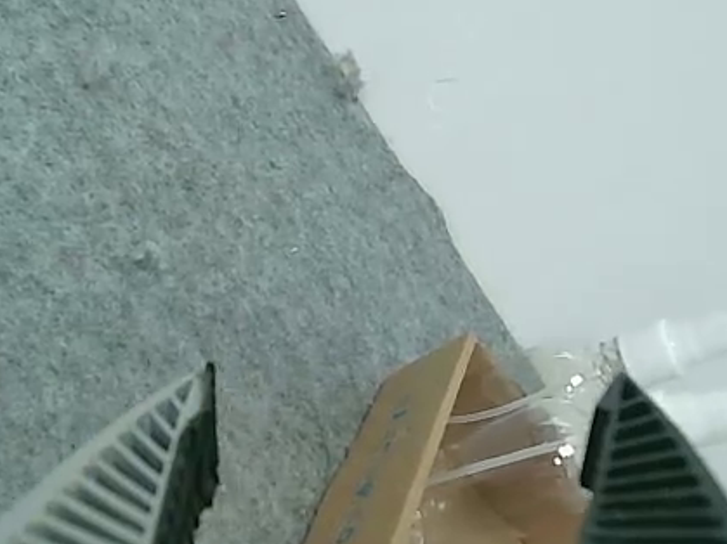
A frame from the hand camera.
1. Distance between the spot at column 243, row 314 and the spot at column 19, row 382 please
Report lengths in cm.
9.0 cm
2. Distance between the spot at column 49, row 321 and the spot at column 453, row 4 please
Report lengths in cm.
34.9 cm
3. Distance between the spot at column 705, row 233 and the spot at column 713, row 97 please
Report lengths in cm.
7.3 cm
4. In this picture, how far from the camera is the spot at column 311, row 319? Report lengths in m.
0.309 m
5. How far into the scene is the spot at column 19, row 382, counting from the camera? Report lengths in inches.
8.2 in
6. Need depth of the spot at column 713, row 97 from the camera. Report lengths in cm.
42.5 cm
